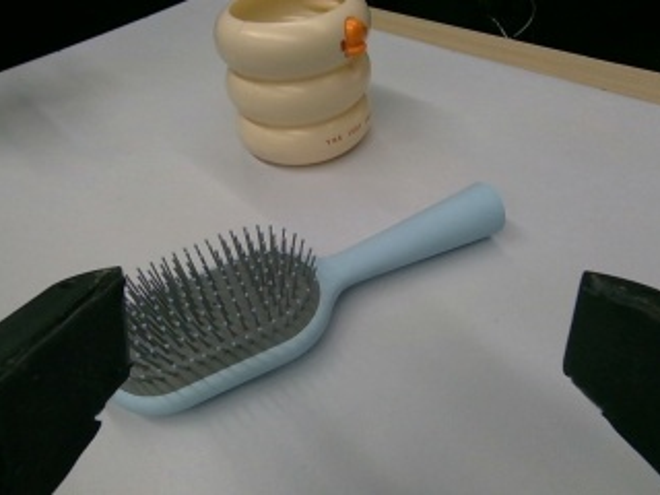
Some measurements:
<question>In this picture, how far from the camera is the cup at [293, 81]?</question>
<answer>27.9cm</answer>
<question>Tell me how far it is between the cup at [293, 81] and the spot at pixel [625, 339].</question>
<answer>24.6cm</answer>
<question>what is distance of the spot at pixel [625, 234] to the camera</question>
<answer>25.3cm</answer>
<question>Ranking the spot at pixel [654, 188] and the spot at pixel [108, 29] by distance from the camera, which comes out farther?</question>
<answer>The spot at pixel [108, 29]</answer>
